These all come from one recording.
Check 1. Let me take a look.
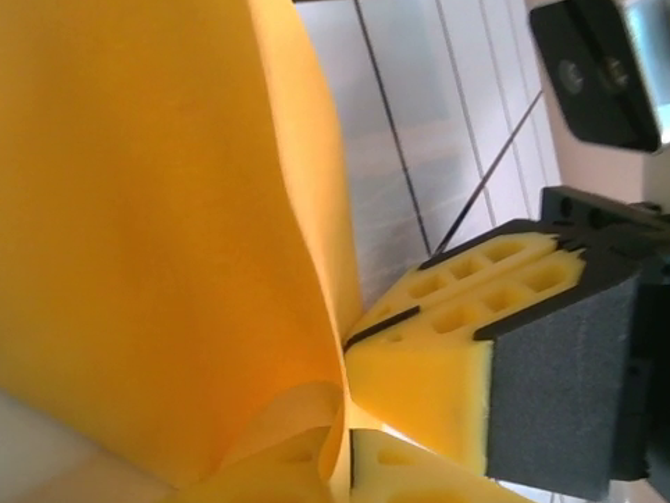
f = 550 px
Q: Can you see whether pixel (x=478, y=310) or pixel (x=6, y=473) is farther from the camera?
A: Pixel (x=478, y=310).
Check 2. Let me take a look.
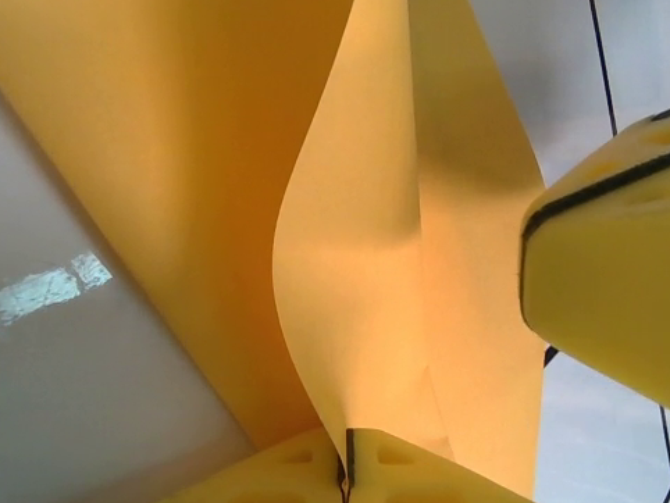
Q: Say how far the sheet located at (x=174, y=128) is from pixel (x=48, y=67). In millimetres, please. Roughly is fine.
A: 17 mm.
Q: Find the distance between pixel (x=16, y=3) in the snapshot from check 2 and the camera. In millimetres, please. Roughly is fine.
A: 65 mm.
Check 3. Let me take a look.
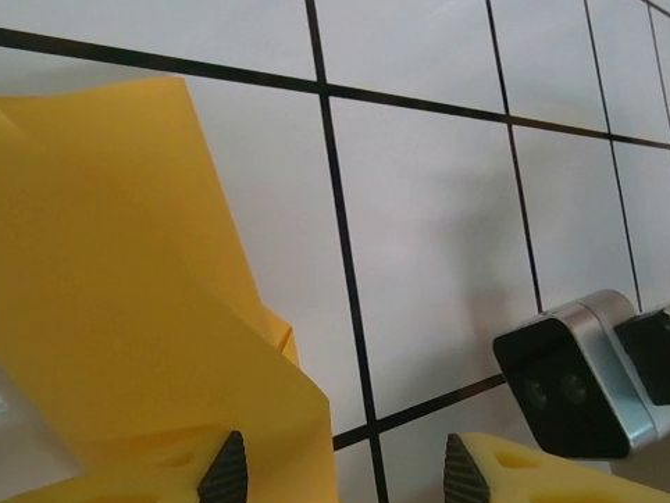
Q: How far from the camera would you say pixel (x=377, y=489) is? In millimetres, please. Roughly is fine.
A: 154 mm.
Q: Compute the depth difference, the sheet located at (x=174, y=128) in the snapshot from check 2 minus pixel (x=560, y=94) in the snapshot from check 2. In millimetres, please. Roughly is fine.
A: -83 mm.
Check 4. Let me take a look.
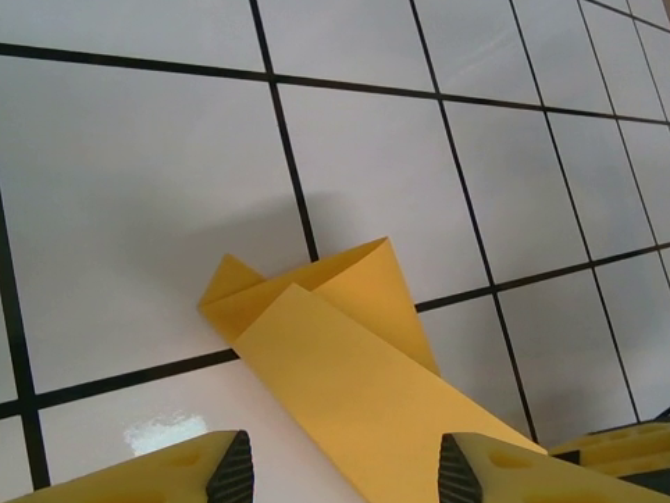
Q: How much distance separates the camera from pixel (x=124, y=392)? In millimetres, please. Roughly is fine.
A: 153 mm.
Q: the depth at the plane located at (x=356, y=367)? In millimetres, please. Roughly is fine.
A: 159 mm.
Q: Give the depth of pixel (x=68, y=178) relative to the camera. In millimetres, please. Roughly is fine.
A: 159 mm.
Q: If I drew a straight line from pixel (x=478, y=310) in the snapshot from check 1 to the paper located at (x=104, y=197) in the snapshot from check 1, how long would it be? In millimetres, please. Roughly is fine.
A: 85 mm.
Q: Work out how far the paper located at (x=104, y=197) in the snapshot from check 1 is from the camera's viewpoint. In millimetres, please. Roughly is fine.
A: 83 mm.
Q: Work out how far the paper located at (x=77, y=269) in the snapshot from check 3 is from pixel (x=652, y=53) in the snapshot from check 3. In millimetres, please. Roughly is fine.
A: 386 mm.
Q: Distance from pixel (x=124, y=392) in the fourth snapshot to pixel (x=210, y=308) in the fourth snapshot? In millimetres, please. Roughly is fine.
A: 35 mm.
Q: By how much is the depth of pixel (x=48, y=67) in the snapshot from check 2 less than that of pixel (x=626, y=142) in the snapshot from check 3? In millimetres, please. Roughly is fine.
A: 240 mm.
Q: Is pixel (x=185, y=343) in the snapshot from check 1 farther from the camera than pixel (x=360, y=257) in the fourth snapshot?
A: No.
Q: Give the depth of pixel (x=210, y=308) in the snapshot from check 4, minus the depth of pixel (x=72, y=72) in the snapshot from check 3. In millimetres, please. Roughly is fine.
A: 55 mm.
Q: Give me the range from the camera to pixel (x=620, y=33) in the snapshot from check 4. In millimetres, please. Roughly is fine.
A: 452 mm.
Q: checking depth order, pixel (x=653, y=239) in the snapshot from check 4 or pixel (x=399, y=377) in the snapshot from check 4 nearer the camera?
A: Pixel (x=399, y=377) in the snapshot from check 4.
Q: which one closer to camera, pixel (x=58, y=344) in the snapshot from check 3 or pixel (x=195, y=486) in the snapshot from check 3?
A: Pixel (x=195, y=486) in the snapshot from check 3.
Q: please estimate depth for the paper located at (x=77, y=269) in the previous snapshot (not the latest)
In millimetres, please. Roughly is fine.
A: 106 mm.
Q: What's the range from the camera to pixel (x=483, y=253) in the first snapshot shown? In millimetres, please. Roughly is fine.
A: 154 mm.
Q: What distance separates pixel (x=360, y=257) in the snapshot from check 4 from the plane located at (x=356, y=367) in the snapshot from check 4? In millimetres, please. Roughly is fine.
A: 36 mm.
